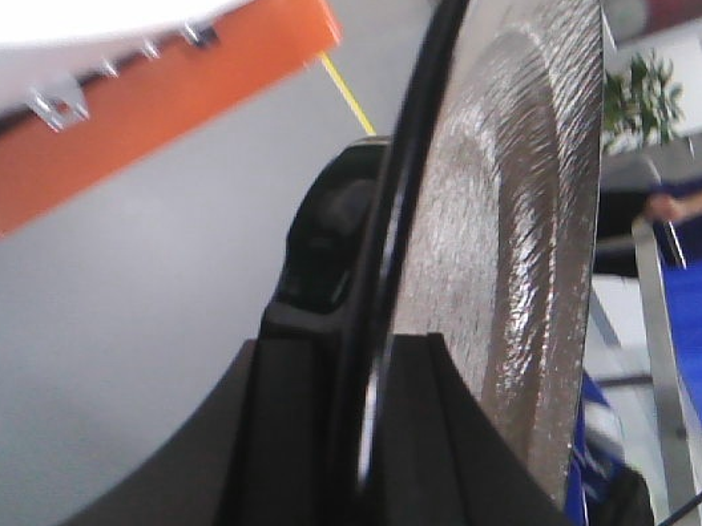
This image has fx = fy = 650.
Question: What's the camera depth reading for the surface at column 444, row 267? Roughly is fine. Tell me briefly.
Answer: About 194 mm from the camera.

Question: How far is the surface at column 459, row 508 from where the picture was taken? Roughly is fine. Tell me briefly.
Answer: It's 77 mm away.

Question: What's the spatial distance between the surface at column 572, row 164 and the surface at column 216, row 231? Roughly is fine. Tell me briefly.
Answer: ~1466 mm

